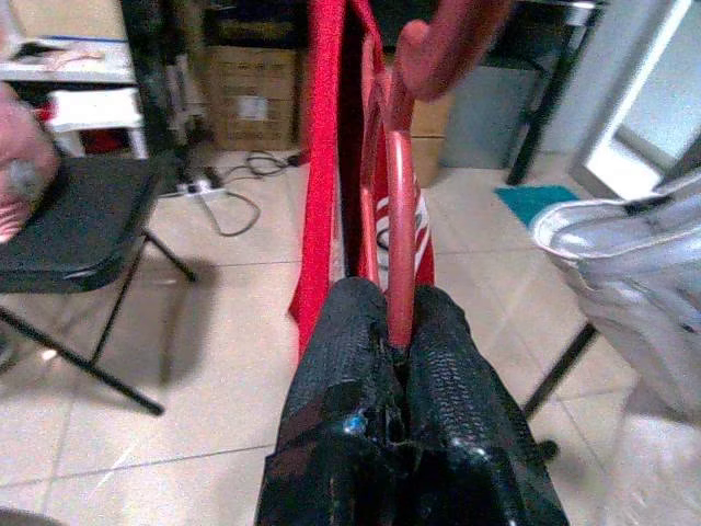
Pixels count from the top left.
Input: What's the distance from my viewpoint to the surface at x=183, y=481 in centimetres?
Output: 82.0 centimetres.
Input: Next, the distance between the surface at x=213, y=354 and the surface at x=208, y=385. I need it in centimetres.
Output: 8.3 centimetres.
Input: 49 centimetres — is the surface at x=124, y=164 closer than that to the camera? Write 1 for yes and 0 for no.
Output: 0
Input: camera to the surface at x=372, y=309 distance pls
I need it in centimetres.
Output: 7.6 centimetres.
